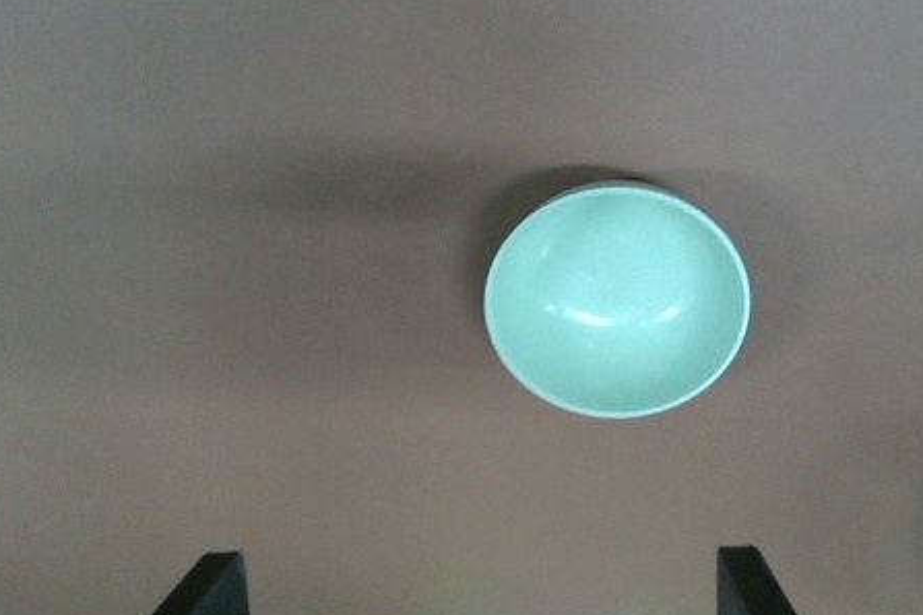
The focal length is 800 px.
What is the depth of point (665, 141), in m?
0.425
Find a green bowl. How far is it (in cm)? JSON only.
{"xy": [618, 304], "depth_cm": 46.0}
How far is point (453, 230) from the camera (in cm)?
45.8
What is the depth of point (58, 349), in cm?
51.7
